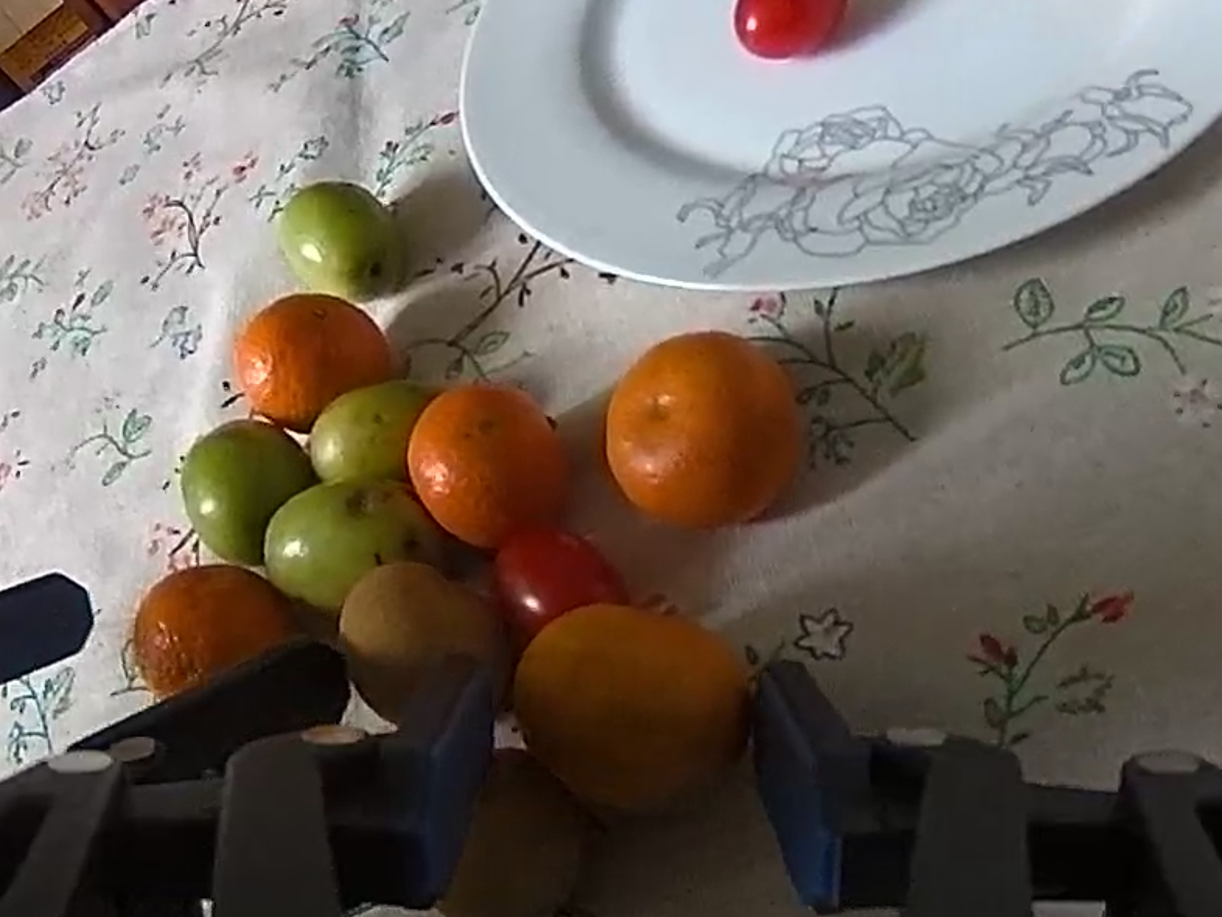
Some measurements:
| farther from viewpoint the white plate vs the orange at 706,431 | The white plate. |
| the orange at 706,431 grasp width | 3 cm. |
